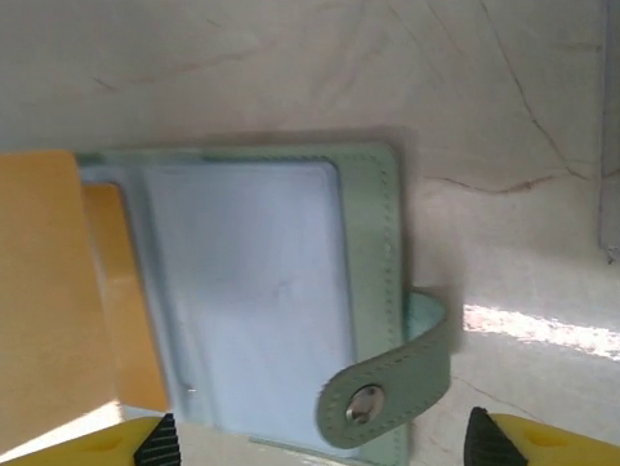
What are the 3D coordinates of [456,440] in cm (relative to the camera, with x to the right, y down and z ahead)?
(4.4, 6.3, 14.9)

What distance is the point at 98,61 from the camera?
160 mm

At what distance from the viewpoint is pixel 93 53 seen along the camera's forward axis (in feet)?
0.524

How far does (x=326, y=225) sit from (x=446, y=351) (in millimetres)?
47

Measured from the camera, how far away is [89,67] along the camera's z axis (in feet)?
0.531

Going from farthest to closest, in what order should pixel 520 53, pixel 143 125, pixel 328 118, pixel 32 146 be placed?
pixel 32 146 > pixel 143 125 > pixel 328 118 > pixel 520 53

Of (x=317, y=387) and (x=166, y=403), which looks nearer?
(x=317, y=387)

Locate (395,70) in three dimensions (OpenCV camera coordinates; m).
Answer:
(0.021, -0.039, 0.124)

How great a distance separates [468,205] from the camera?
12.7 centimetres

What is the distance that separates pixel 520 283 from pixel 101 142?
137mm

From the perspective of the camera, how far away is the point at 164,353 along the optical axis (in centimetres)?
17.9

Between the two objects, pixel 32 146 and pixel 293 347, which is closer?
pixel 293 347

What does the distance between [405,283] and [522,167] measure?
0.142 feet

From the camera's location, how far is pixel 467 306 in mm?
135

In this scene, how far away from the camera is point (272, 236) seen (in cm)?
15.2

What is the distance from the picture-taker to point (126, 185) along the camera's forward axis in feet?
0.553

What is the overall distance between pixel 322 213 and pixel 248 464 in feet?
0.359

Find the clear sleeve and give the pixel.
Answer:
(116, 294)
